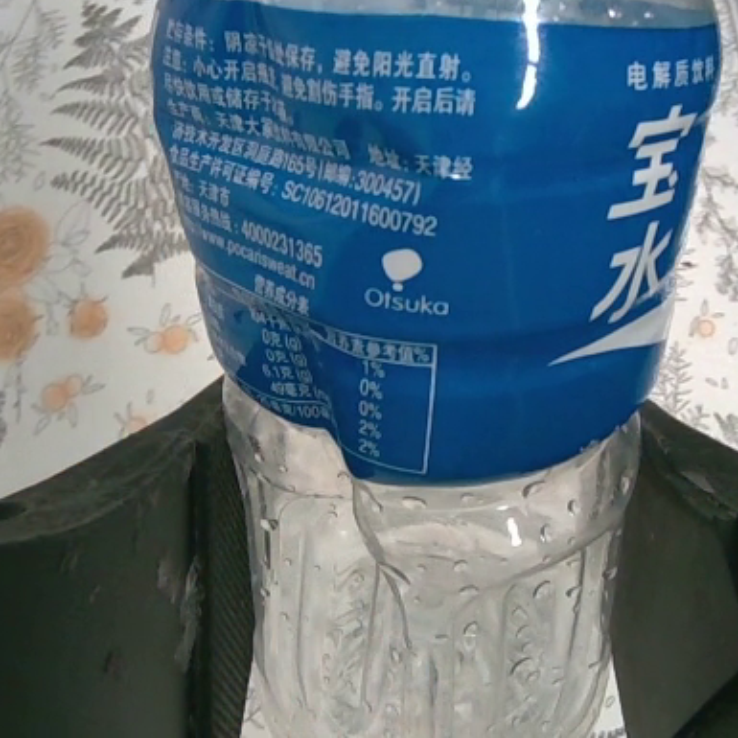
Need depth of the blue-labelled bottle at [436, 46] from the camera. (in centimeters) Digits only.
5.8

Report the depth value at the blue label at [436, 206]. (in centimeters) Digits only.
6.2

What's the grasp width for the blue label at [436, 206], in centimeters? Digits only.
5.1

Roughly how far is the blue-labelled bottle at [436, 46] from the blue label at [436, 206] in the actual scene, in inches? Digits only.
0.5

